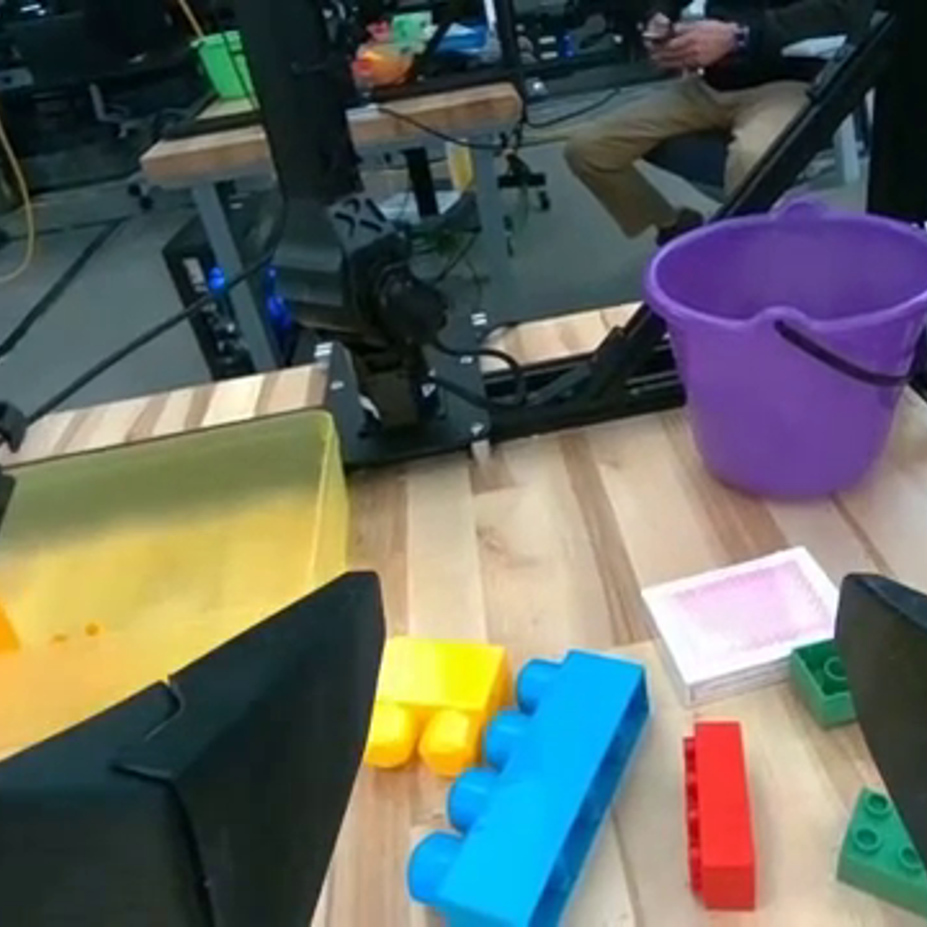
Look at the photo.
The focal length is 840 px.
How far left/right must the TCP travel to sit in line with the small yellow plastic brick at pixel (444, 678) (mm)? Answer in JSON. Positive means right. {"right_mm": -58}
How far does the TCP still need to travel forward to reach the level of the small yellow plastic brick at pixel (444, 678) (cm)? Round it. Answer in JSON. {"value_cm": 24}
